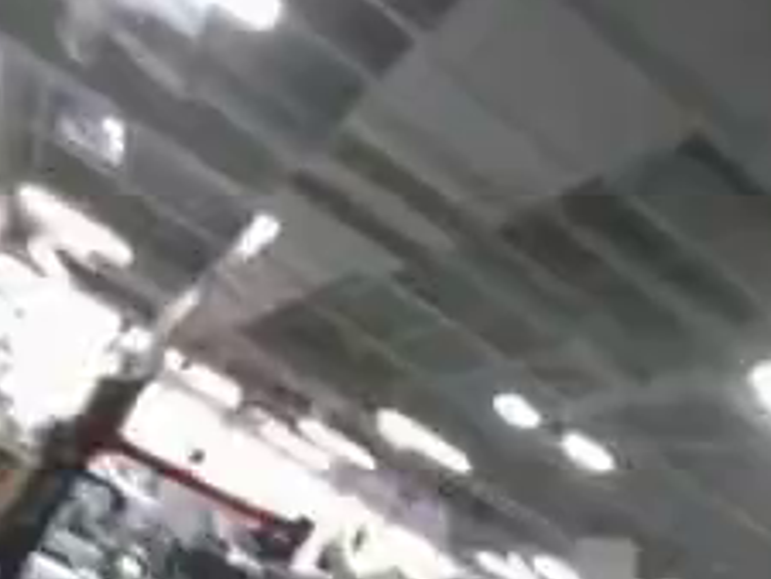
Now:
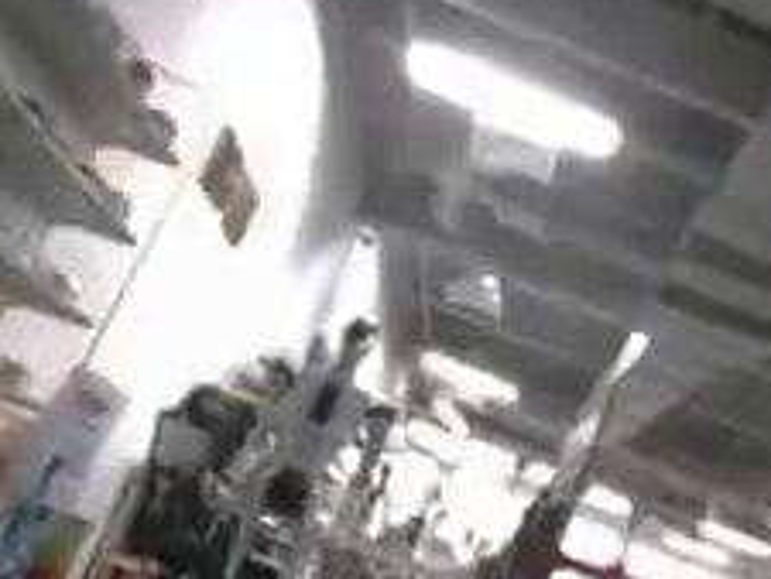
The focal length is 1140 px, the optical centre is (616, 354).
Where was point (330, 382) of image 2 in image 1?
out of view
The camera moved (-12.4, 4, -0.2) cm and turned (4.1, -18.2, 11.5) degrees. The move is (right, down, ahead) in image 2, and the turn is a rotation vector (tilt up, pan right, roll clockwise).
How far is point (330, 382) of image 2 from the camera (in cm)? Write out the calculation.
In image 1: out of view, so can't triangulate
Depth by eye ≈ 470.3 cm
